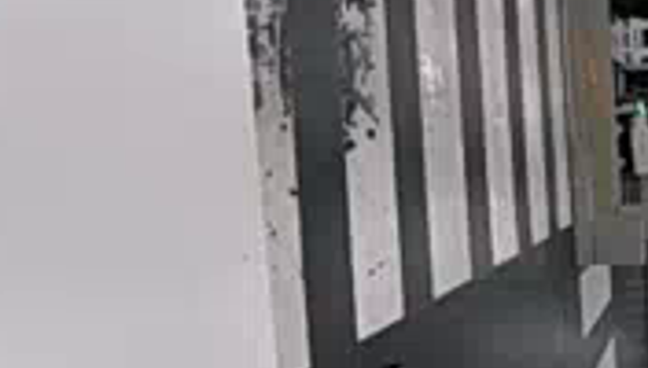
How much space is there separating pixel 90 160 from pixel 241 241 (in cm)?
17.1

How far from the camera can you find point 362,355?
8.651ft

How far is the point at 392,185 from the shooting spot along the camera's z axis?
2.92m

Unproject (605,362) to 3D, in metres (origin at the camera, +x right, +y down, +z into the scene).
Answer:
(2.739, 1.746, 7.495)

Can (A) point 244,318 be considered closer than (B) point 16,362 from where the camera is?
No

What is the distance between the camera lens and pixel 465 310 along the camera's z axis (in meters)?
3.64

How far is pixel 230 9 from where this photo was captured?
26.25 inches

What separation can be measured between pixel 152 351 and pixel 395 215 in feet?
7.95

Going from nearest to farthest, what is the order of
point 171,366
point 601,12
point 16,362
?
1. point 16,362
2. point 171,366
3. point 601,12

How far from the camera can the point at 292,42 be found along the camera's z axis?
231.9 centimetres

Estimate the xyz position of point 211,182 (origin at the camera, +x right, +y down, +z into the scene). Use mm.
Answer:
(-83, -2, 634)

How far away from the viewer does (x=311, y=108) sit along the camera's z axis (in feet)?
7.89

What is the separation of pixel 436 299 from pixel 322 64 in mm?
1267

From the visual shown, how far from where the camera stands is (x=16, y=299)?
1.537ft

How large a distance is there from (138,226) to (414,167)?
262.7 centimetres

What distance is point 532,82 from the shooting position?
513.8 cm

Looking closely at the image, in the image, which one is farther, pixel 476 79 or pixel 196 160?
pixel 476 79

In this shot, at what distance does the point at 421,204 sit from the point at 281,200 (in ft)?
3.64

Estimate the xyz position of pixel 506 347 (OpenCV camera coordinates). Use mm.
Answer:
(986, 885, 4232)

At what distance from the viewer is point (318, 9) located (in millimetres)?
2470

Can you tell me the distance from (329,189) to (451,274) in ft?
3.93

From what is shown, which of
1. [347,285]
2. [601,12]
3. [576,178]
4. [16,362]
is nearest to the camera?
[16,362]

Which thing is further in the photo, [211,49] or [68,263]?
[211,49]
